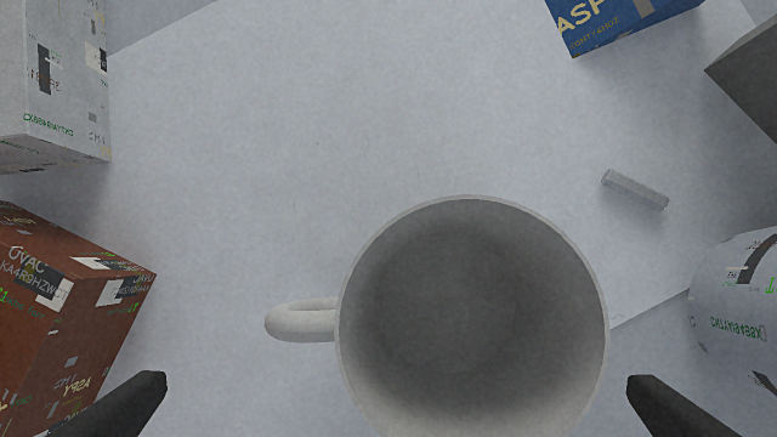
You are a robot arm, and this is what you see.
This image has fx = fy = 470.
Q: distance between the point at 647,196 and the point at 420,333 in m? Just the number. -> 0.12
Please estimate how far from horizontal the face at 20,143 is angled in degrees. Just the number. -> 90
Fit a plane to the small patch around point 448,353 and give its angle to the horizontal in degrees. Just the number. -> 0
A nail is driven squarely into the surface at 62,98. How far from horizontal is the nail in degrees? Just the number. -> 0
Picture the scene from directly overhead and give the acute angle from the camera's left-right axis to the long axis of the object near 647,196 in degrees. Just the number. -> 27
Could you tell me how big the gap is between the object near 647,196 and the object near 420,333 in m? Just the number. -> 0.06
